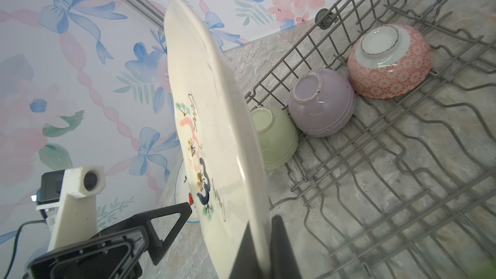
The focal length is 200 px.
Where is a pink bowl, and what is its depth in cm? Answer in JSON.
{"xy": [390, 58], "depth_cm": 26.5}
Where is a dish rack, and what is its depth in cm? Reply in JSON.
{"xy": [423, 194], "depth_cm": 23.0}
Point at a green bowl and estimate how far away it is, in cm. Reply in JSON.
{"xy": [276, 129], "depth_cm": 31.9}
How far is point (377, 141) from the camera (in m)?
0.29
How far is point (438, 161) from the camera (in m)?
0.23
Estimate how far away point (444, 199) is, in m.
0.22
